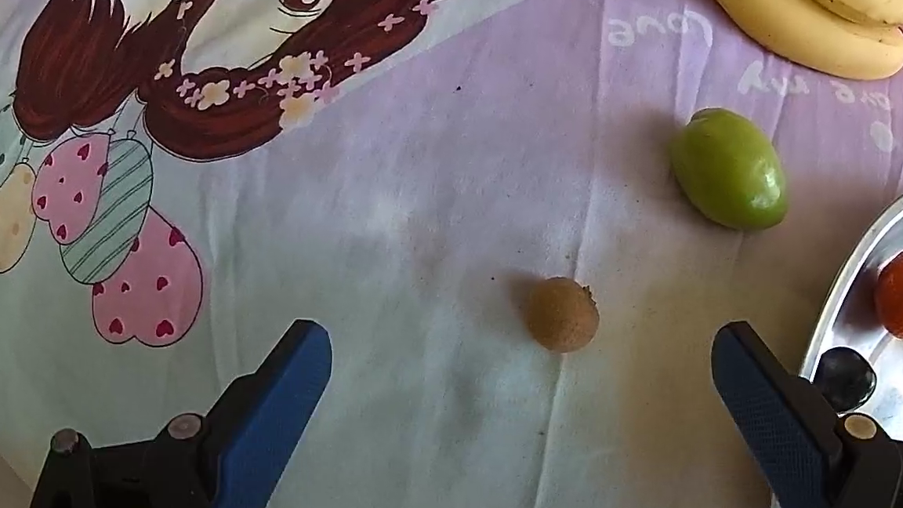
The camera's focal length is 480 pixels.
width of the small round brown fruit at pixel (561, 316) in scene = 24 mm
